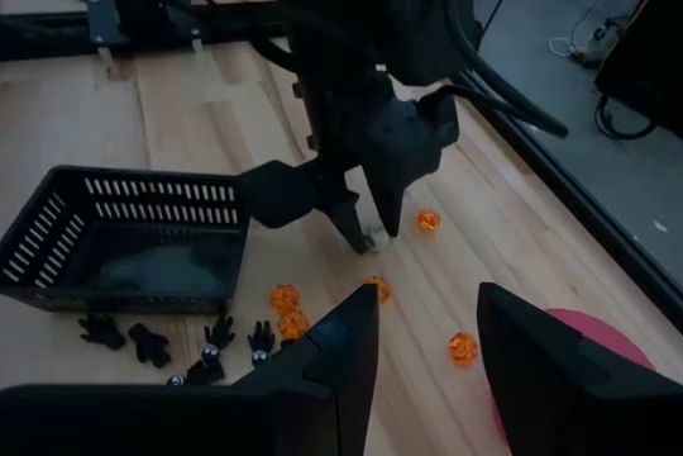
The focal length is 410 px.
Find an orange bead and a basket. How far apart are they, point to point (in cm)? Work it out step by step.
Orange bead: at (463, 346), depth ≈ 31.5 cm
Basket: at (123, 242), depth ≈ 33.9 cm
Gap in the image plane ≈ 28.8 cm
Depth gap = 33.9 - 31.5 = 2.4 cm
Distance = sqrt(gap in the image plane^2 + depth gap^2) = sqrt(28.8^2 + 2.4^2) = 28.9 cm
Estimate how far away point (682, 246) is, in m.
1.607
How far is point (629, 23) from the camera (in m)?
1.969
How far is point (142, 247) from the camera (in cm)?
33.9
